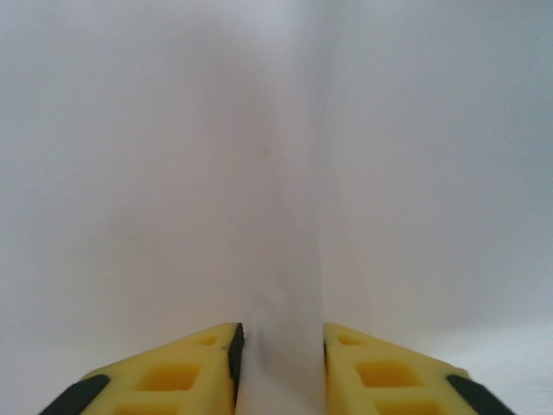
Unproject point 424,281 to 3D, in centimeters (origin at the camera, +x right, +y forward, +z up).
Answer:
(6.5, 14.9, -3.1)

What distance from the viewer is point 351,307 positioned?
148 mm

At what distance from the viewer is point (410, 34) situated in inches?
5.74

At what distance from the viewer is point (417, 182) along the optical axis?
148 millimetres

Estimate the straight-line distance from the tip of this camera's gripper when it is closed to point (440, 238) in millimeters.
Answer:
93

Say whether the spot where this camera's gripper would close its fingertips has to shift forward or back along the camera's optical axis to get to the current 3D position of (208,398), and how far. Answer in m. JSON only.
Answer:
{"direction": "back", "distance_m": 0.035}

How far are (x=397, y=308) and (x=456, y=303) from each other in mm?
26

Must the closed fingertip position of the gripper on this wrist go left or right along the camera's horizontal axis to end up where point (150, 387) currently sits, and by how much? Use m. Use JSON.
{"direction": "left", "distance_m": 0.026}

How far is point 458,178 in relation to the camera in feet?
0.487

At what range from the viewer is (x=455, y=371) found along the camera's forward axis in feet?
0.211

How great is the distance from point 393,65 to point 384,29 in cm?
1.6

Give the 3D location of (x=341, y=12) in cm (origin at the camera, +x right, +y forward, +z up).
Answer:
(2.8, 14.5, 8.6)

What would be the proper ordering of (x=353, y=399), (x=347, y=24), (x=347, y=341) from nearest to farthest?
1. (x=353, y=399)
2. (x=347, y=341)
3. (x=347, y=24)

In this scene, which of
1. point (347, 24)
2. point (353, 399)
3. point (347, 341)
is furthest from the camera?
point (347, 24)

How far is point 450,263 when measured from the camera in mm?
149

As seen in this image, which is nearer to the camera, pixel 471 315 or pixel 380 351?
pixel 380 351

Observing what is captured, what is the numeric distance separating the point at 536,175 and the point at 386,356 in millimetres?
130

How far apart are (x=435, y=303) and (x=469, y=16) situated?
0.413 ft

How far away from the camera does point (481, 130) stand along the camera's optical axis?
148mm

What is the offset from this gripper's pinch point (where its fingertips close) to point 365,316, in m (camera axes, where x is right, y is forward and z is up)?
(0.038, 0.055, -0.011)

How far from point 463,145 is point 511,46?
48mm

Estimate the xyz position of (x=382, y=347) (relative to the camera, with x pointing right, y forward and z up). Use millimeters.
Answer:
(23, 74, -30)

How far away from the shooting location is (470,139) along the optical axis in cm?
14.8

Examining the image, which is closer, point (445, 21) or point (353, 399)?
point (353, 399)

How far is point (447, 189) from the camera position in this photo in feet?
0.488

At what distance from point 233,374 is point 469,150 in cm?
13.4

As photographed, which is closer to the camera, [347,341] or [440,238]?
[347,341]
